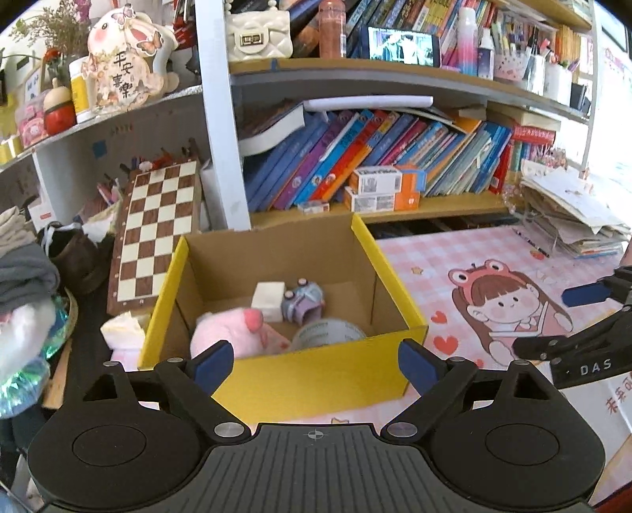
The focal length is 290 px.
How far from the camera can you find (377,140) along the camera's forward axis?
532 mm

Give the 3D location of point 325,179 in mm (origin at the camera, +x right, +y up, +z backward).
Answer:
(16, 182, -557)

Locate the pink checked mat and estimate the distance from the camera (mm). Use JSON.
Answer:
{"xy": [454, 253], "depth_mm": 513}

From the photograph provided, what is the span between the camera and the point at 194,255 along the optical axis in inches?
14.89

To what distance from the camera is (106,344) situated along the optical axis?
33.7 cm

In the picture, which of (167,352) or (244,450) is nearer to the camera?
(244,450)

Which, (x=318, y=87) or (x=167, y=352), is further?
(x=318, y=87)

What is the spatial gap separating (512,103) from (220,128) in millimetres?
728

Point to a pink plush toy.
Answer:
(225, 336)

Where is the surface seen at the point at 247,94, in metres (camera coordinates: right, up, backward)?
(-0.166, 0.421, -0.594)

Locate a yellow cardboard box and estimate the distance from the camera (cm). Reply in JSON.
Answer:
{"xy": [316, 375], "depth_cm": 22.9}

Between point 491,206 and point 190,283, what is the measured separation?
2.128ft

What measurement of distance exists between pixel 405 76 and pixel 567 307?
0.539 m

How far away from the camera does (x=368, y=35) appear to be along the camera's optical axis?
1.276 feet

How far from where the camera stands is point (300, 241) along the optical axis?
1.296ft

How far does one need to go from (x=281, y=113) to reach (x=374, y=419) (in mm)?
467

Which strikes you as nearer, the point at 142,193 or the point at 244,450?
the point at 244,450

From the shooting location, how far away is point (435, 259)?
49.8 cm

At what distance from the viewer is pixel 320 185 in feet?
1.842

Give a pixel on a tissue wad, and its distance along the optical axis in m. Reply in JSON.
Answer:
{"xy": [123, 332], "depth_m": 0.336}

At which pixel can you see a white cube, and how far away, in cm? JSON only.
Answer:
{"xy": [269, 296], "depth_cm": 39.0}

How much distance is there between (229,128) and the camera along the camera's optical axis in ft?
1.267

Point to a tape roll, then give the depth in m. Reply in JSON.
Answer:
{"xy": [328, 336], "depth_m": 0.342}
